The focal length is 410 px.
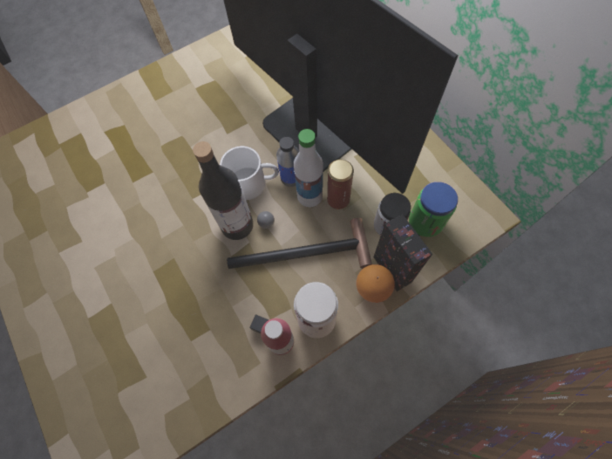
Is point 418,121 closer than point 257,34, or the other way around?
point 418,121

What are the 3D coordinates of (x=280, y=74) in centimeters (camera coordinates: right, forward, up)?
(-6.1, 96.1, 36.4)

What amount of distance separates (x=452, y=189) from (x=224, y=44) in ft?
2.545

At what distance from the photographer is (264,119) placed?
1043mm

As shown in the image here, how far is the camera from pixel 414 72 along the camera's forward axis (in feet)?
1.992

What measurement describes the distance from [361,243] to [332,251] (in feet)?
0.213

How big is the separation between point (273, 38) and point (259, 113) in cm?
22.1

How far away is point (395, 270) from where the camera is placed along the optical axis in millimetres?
805

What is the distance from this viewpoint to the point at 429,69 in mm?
580

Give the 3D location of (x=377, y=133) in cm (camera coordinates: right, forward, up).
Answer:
(13.8, 79.4, 18.7)

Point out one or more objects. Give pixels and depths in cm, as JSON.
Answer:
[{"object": "bottle", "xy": [222, 195], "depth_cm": 74.4}, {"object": "block", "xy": [258, 323], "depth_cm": 81.6}, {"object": "jar", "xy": [316, 309], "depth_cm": 70.2}]

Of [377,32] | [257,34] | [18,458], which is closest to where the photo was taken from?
[377,32]

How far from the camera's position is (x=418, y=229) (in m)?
0.891

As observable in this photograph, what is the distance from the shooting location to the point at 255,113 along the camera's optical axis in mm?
1065

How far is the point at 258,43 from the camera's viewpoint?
0.945m

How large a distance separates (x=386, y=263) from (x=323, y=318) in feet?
0.685

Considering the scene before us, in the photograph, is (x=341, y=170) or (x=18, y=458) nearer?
(x=341, y=170)

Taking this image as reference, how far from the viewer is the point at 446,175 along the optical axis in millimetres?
970
